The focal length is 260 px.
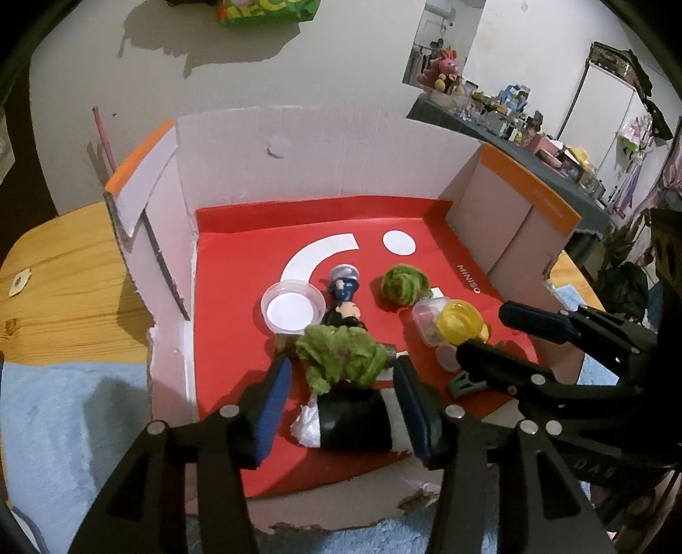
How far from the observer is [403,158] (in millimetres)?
203

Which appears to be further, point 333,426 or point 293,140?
point 293,140

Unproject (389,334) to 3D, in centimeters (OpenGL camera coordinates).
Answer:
(3.3, -2.6, -17.6)

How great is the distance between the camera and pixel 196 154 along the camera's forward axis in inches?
5.68

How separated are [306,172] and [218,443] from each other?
0.194 meters

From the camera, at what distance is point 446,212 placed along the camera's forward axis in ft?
0.860

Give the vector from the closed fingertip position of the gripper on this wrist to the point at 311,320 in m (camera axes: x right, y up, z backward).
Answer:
(-0.020, 0.020, -0.036)

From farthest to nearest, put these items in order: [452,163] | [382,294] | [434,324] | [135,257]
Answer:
[452,163]
[382,294]
[434,324]
[135,257]

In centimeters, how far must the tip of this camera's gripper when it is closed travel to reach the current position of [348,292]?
5.5

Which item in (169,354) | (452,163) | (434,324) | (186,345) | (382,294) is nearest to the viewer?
(169,354)

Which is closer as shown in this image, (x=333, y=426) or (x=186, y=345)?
(x=333, y=426)

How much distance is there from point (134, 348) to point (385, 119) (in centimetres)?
25.6

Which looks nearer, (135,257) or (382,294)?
(135,257)

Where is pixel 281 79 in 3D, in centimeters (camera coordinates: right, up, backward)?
(-23.0, 82.5, -70.8)

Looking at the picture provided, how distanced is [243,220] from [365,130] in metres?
0.125

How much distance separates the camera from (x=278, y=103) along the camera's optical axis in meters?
0.791

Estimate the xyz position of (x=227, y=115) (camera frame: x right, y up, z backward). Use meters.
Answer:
(-0.079, 0.125, -0.134)

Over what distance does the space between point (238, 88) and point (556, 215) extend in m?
1.061

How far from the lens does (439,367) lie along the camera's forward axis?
0.534 feet

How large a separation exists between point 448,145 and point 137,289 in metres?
0.259

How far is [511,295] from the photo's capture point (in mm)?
209

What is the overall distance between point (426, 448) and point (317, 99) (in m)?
1.131

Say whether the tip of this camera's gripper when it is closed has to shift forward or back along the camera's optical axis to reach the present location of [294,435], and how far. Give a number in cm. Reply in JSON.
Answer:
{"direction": "back", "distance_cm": 2.2}

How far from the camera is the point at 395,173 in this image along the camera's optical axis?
0.701 feet

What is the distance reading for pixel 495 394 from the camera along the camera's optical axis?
151mm

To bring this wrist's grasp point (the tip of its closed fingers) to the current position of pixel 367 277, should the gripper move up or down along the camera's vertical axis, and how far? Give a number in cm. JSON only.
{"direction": "up", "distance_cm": 5.1}

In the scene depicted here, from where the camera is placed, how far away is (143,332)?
146 millimetres
